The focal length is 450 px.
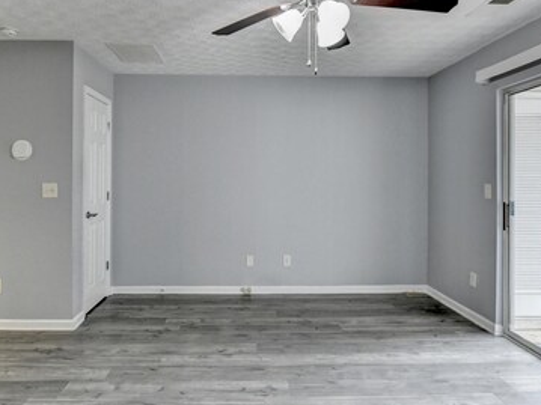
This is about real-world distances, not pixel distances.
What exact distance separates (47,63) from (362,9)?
8.54ft

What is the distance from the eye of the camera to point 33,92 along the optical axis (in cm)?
380

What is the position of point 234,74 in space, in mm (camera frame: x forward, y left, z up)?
(4780, 379, 1372)

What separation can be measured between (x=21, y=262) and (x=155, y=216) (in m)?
1.42

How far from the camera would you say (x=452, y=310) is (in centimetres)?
436

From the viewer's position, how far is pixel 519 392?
2708mm

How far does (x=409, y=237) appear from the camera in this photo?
5016 mm

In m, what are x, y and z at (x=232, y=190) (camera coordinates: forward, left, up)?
(4.95, 0.40, 0.14)

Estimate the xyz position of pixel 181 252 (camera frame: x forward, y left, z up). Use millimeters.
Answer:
(4977, 956, -530)

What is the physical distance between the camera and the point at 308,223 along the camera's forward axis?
4980mm

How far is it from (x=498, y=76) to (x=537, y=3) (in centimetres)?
65

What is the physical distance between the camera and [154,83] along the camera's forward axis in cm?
487

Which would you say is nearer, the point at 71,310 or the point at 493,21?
the point at 493,21

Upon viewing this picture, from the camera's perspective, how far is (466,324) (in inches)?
156

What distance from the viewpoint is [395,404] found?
258 cm

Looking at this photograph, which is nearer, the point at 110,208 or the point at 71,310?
the point at 71,310

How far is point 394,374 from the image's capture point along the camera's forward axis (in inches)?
117

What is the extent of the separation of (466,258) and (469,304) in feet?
1.39

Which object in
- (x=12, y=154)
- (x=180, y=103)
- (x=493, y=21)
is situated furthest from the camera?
(x=180, y=103)

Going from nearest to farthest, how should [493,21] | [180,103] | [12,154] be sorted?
[493,21] → [12,154] → [180,103]

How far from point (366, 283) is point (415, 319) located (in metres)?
0.97

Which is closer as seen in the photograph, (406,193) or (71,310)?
(71,310)

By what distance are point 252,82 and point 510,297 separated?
3229mm
